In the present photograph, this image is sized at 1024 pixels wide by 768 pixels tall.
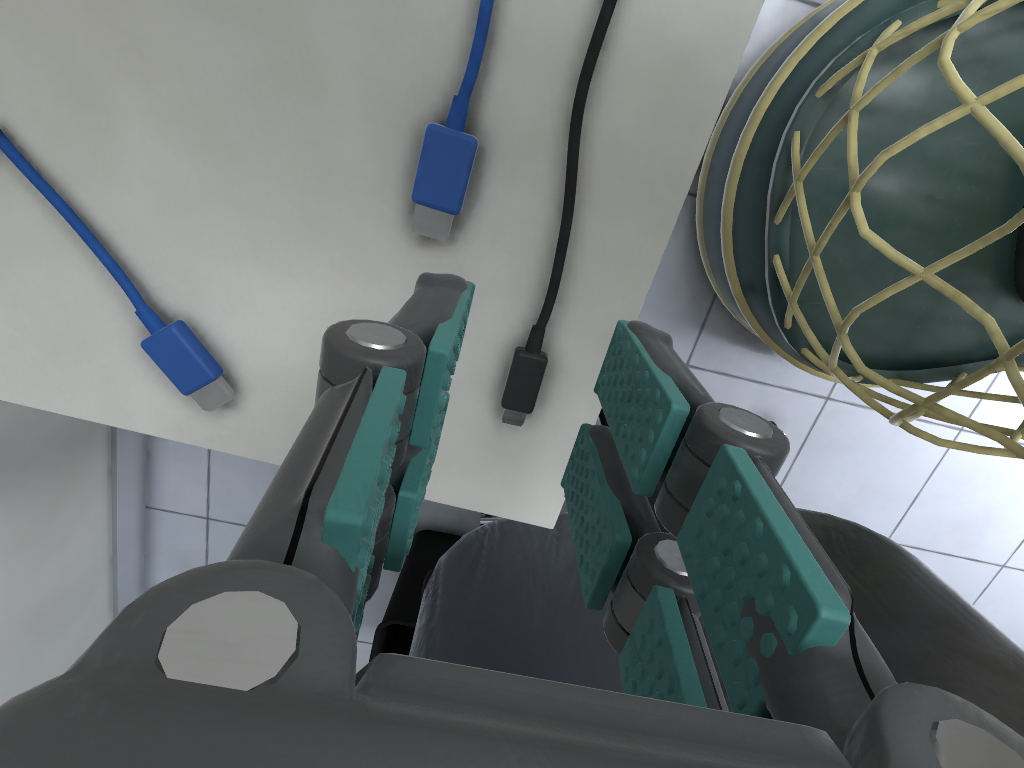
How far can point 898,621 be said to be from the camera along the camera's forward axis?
40.6 cm

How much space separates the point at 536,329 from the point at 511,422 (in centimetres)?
3.8

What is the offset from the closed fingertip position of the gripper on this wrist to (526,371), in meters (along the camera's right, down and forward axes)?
(0.003, -0.014, 0.069)

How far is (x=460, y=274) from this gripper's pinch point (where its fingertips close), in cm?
8.0

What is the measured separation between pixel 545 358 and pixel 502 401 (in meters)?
0.023

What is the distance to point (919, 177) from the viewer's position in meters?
0.675

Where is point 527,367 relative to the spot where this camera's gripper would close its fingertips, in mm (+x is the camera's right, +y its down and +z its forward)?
(3, -15, 68)

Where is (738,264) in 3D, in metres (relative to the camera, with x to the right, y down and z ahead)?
(0.318, -0.168, 0.780)

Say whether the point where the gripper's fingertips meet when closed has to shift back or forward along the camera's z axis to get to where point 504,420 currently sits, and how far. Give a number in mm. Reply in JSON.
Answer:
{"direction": "forward", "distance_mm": 80}

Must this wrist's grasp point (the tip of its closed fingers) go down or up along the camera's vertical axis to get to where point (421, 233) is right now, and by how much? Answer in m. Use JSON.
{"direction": "up", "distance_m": 0.058}

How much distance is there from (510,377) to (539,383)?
0.011m

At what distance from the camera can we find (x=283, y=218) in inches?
7.18

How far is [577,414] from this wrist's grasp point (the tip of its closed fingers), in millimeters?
87

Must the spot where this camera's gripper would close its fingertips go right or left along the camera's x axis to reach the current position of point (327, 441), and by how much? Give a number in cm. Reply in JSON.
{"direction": "left", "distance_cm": 2.3}

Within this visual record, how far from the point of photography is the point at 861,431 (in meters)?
1.074

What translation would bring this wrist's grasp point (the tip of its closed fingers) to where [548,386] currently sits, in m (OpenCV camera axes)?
(0.011, -0.008, 0.079)

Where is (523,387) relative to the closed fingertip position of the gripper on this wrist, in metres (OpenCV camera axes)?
(0.002, -0.008, 0.071)

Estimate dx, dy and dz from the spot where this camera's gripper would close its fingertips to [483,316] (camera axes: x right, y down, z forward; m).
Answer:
(-0.013, -0.033, 0.067)

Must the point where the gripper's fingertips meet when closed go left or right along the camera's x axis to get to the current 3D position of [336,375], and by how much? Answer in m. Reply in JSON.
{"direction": "left", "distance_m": 0.028}

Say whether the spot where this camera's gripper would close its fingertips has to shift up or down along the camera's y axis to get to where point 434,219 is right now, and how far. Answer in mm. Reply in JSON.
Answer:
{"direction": "up", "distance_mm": 61}
